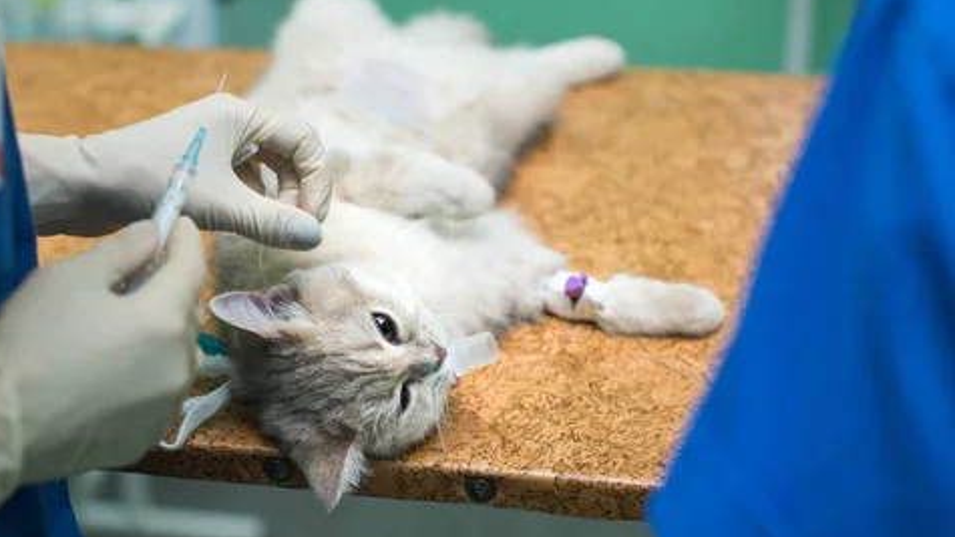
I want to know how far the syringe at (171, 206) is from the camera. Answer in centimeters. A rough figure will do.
The syringe at (171, 206) sits about 98 centimeters away.

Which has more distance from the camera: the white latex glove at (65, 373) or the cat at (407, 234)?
The cat.

